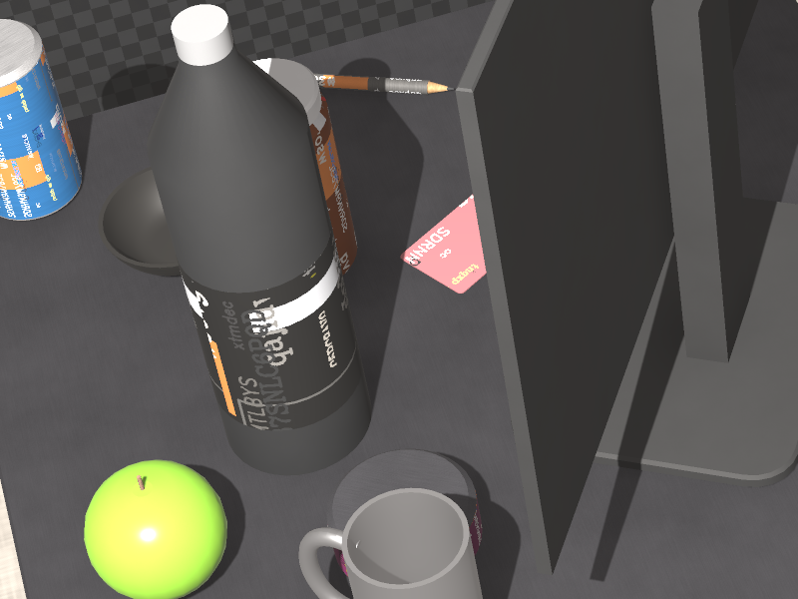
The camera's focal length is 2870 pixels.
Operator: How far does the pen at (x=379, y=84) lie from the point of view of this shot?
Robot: Close to 1.89 meters.
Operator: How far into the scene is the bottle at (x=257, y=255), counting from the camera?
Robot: 1.54 meters or so.
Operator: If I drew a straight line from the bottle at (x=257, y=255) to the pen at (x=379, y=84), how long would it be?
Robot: The distance is about 0.37 meters.
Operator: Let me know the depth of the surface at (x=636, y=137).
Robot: I'd say 1.50 meters.
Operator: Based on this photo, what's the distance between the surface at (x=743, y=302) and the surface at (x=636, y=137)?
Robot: About 0.22 meters, straight-line.
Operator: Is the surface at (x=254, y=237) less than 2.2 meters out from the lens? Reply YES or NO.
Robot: YES
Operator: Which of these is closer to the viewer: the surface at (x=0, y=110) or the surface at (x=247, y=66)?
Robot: The surface at (x=247, y=66) is nearer.
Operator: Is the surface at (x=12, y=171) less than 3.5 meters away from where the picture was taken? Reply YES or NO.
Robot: YES
